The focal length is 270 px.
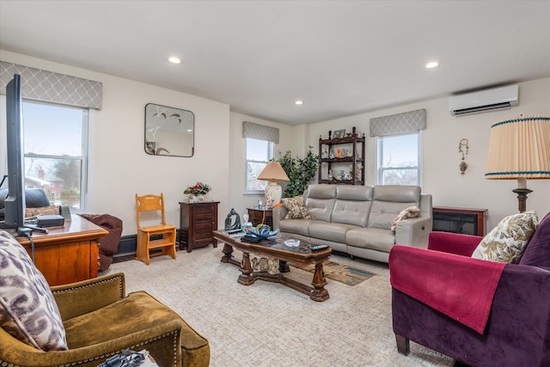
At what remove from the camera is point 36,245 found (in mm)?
1434

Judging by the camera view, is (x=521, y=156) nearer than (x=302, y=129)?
Yes

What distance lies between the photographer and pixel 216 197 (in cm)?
481

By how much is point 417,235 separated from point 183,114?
3770mm

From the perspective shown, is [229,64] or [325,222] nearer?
[229,64]

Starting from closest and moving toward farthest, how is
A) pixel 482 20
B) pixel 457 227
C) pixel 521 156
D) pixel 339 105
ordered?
1. pixel 521 156
2. pixel 482 20
3. pixel 457 227
4. pixel 339 105

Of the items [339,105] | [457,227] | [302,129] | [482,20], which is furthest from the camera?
[302,129]

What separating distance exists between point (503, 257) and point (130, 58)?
380 cm

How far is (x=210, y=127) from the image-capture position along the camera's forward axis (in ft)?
15.6

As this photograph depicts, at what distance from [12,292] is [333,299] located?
2203mm

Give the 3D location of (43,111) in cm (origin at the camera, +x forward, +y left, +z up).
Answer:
(332, 282, 88)

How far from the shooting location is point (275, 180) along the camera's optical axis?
188 inches

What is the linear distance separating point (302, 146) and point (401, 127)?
7.40 feet

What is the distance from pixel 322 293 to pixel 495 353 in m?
1.29

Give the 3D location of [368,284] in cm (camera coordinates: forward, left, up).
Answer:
(277, -95, -103)

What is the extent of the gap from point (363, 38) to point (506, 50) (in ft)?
5.22

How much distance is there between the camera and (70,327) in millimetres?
1170

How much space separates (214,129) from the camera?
15.7ft

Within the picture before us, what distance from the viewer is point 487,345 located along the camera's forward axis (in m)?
1.31

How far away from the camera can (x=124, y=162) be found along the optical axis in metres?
3.82

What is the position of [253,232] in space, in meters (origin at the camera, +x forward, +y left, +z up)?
(2.93, 0.23, -0.53)

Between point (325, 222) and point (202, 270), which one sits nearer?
point (202, 270)

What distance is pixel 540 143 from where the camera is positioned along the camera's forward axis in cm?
153
